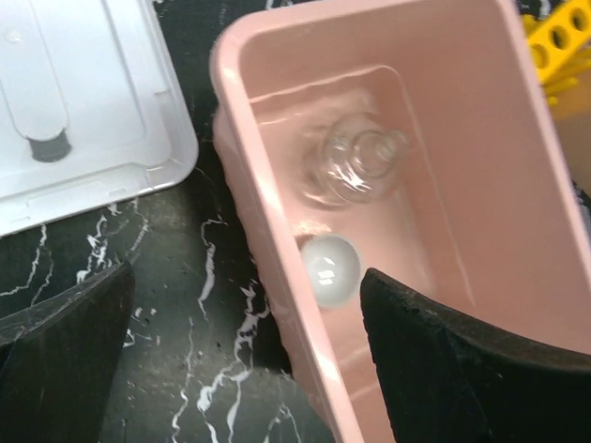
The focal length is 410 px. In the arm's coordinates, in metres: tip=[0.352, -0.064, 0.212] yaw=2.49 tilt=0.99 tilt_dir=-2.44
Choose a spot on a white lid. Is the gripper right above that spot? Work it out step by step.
White lid: pixel (13, 77)
Where the gripper would land: (178, 262)
Offset right in the picture: about -0.128 m
Offset up in the picture: about 0.141 m
Picture right, in the arm's axes = (cos(yaw), sin(yaw)) = (cos(2.49), sin(2.49)) = (-0.795, 0.606)
Picture up, in the arm's axes = (-sin(yaw), cos(yaw)) = (-0.606, -0.795)
Move = offset right * picture right + offset up * picture up = -0.128 * (-0.795, 0.606) + 0.141 * (-0.606, -0.795) = (0.016, -0.190) m
Goal = tip + move = (0.352, -0.064) + (0.016, -0.190) = (0.368, -0.254) m
Distance to move = sqrt(0.016^2 + (-0.190)^2) = 0.191 m
Lined up (within 0.02 m)? 0.191 >= 0.02, so no
